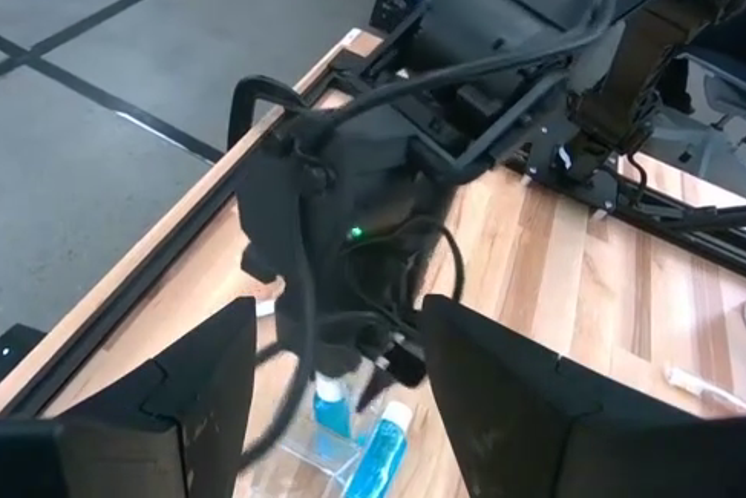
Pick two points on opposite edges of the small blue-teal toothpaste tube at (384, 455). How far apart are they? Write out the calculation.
Real span: about 3.0 cm
Opposite edges: (368, 447), (401, 463)
Span in pixels = sqrt((401 - 368)^2 + (463 - 447)^2) = 37 px
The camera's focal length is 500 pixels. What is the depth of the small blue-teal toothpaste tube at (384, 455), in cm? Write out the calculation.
Depth = focal length * real span / span in pixels = 500 * 3.0 / 37 = 40.5 cm
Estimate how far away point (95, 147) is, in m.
1.724
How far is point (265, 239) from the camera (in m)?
0.232
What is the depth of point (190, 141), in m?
1.830
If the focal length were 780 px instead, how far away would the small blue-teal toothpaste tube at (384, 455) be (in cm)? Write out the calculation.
Depth = focal length * real span / span in pixels = 780 * 3.0 / 37 = 63.2 cm
